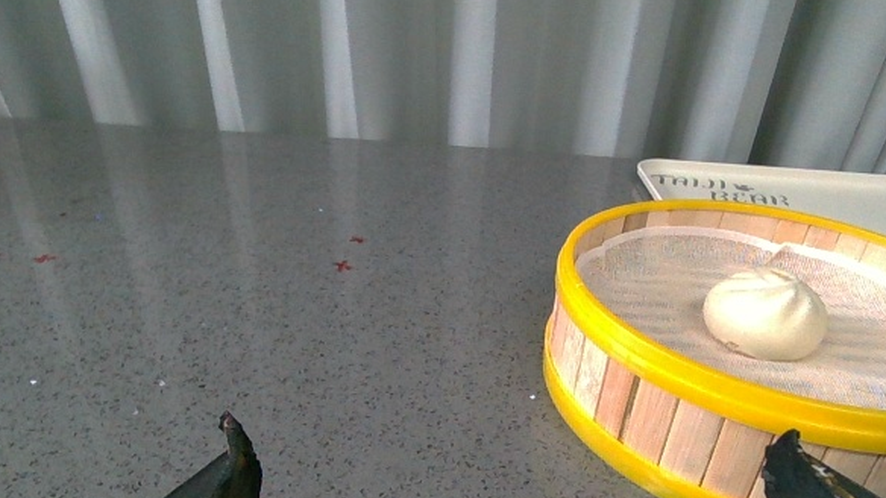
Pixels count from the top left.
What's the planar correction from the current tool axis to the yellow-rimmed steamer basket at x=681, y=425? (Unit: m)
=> right 0.081 metres, down 0.080 metres
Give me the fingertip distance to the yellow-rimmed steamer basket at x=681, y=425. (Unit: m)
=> 0.158 metres
